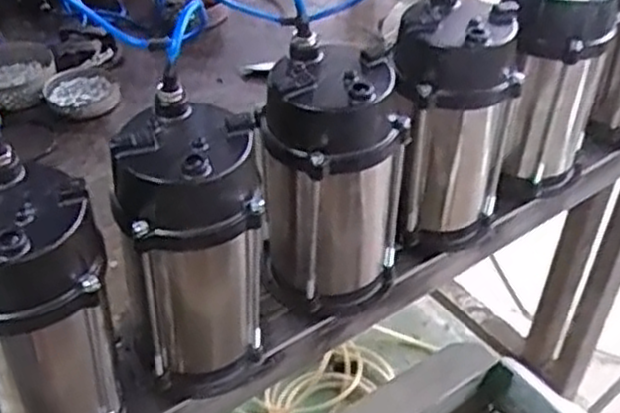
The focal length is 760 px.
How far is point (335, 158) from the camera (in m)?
0.687
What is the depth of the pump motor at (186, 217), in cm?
66.4
